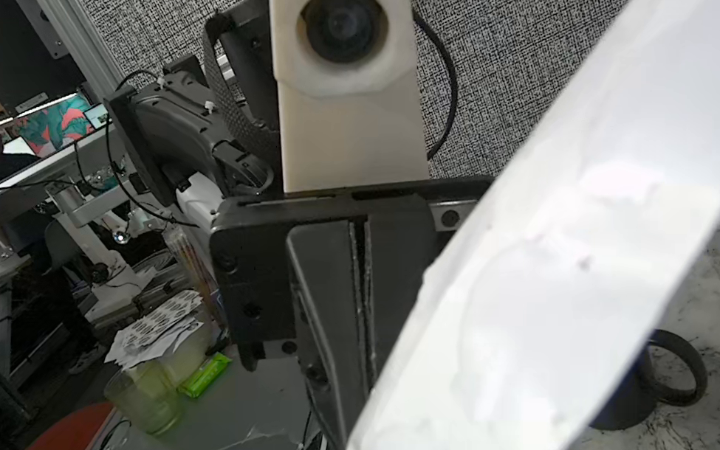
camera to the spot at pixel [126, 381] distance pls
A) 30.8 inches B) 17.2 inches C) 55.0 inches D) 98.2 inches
A) 30.8 inches
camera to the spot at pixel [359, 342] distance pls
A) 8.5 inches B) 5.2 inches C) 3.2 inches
B) 5.2 inches
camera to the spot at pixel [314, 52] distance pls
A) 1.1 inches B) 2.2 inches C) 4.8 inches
C) 4.8 inches
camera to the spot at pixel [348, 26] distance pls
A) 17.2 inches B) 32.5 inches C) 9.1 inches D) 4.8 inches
D) 4.8 inches
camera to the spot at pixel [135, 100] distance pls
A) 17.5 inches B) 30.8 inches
A) 17.5 inches
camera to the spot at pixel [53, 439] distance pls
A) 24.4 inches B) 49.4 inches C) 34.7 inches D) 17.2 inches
B) 49.4 inches
